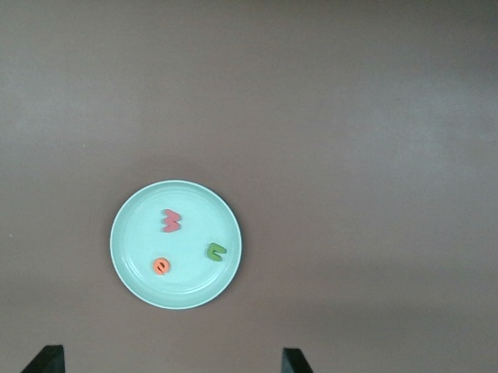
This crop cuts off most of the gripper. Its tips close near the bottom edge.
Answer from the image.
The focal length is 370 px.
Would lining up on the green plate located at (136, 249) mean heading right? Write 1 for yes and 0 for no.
0
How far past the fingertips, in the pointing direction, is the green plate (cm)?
41.3 centimeters
